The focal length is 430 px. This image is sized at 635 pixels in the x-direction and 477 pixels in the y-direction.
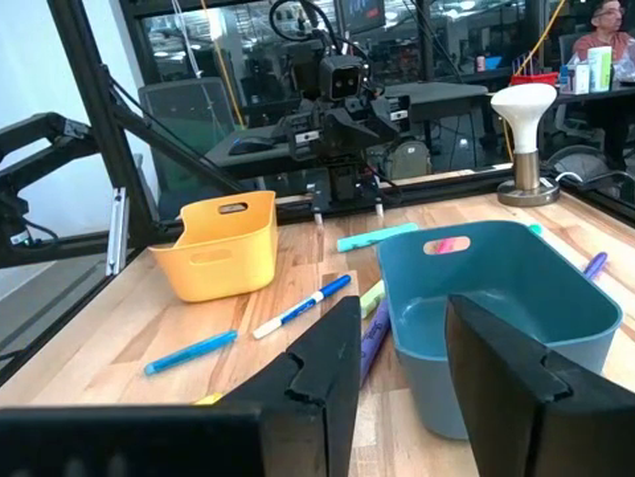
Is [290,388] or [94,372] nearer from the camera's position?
[290,388]

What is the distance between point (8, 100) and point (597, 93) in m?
3.402

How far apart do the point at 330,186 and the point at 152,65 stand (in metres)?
3.395

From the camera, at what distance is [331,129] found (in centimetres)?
54.7

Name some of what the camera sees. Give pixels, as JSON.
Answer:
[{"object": "teal bin", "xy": [498, 312]}]

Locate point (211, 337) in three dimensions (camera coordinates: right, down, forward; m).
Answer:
(-0.111, 0.104, 0.468)

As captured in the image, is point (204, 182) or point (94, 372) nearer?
point (94, 372)

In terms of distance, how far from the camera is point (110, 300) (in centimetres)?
60.7

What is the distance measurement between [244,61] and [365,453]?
3.646 m

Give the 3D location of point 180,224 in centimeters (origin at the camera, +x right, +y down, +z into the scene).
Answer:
(-25.2, -2.6, 83.3)

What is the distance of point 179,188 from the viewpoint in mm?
1248

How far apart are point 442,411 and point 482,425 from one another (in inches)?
8.29

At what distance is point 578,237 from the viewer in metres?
0.514

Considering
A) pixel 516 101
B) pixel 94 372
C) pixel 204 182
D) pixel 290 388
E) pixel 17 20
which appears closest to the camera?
pixel 290 388

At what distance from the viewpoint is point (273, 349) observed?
1.393ft

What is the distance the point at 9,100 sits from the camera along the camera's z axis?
2.795 metres

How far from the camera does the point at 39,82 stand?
9.919 feet

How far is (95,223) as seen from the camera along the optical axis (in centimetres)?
317.7
